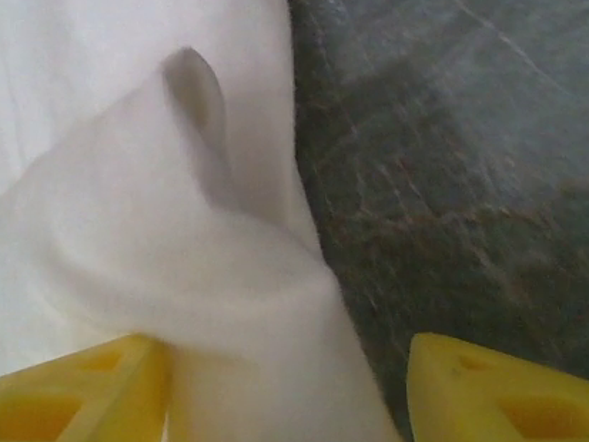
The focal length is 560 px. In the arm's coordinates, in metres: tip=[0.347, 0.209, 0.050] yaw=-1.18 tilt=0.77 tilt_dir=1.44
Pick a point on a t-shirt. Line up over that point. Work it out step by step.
T-shirt: pixel (153, 241)
Where the gripper would land: (288, 360)
Error right in the picture ≈ -0.024 m
Error up in the picture ≈ 0.018 m
Picture right, in the arm's axes = (cos(yaw), sin(yaw)) = (cos(-1.18), sin(-1.18)) = (0.381, -0.925)
Picture up, in the arm's axes = (-sin(yaw), cos(yaw)) = (0.925, 0.381)
Move = error right * picture right + error up * picture up = -0.024 * (0.381, -0.925) + 0.018 * (0.925, 0.381) = (0.008, 0.029) m
Goal = tip + move = (0.347, 0.209) + (0.008, 0.029) = (0.355, 0.238) m
Distance to move = sqrt(0.008^2 + 0.029^2) = 0.030 m
Lined up before the move (within 0.02 m)? 0.030 >= 0.02, so no
